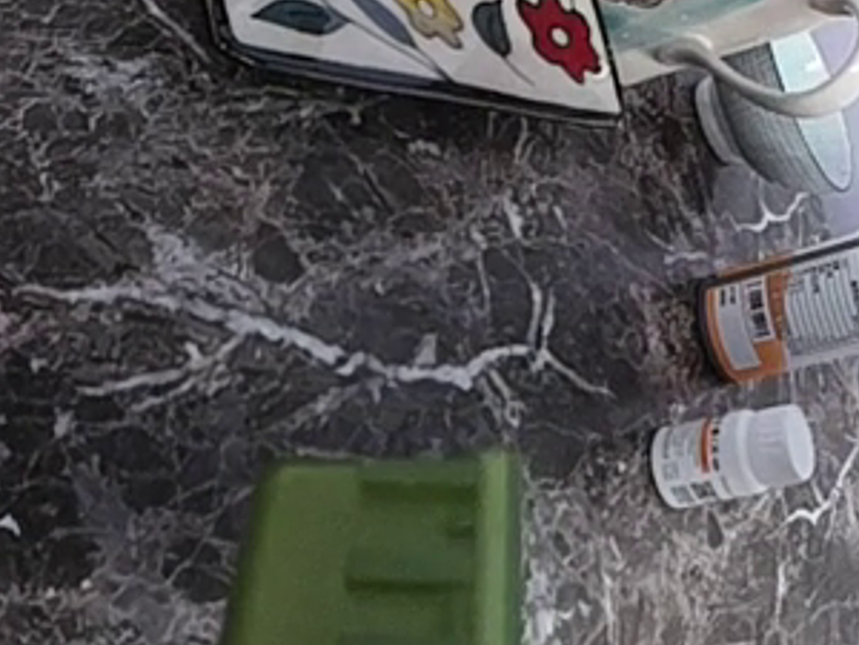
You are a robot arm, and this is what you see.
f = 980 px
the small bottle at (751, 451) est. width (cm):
3.0
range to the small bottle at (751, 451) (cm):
34.1
